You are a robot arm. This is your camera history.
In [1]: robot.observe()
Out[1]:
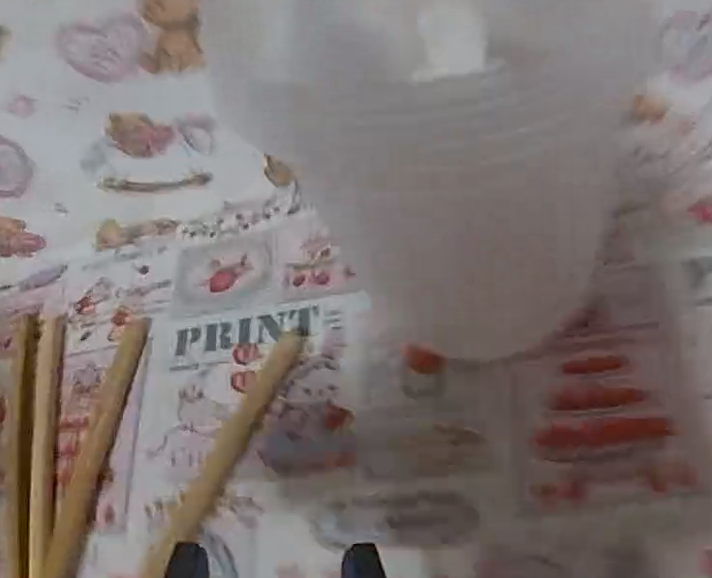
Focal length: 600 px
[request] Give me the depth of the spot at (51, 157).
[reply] about 197 mm
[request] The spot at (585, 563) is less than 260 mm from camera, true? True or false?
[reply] true
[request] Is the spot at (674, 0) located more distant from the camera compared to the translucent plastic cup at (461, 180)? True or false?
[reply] true
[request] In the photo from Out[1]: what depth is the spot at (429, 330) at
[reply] about 162 mm
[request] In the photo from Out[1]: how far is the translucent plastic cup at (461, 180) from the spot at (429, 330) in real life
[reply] about 72 mm
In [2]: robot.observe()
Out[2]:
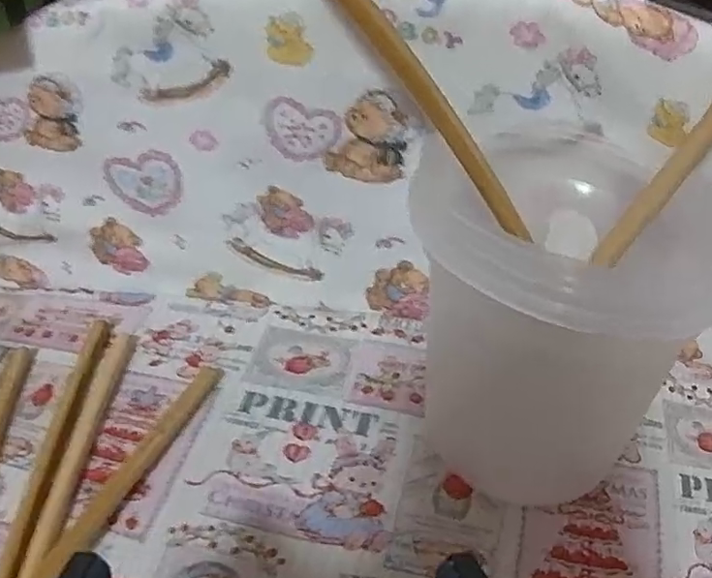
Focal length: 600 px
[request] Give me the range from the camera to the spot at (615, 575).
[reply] about 165 mm
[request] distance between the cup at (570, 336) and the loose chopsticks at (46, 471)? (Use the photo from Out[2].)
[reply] about 183 mm
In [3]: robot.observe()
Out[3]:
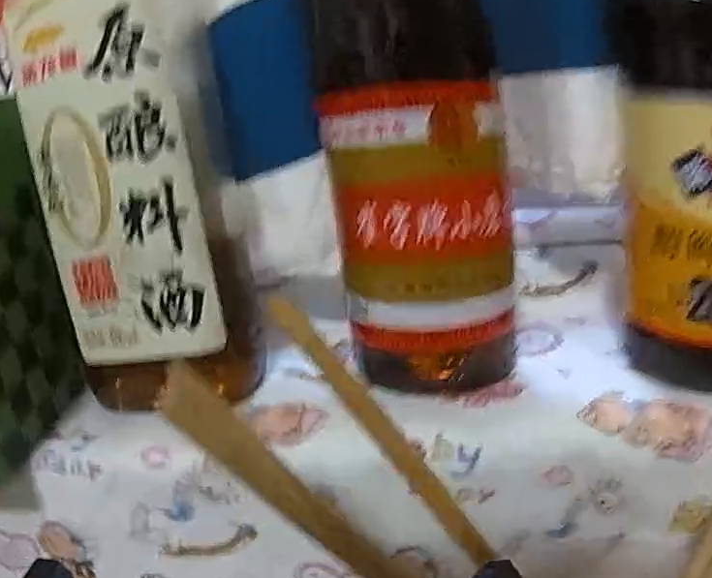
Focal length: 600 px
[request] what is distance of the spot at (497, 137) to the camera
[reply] about 181 mm
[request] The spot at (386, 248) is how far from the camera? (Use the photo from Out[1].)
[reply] about 123 mm
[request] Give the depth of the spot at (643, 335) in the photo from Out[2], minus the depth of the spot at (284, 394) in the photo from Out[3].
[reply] -86 mm
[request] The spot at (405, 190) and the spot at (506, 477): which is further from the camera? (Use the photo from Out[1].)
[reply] the spot at (506, 477)
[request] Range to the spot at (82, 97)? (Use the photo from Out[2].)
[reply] about 211 mm
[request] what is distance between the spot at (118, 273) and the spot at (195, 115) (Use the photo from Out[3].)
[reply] about 59 mm
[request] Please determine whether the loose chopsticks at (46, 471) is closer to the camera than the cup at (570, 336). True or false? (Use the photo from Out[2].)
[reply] false
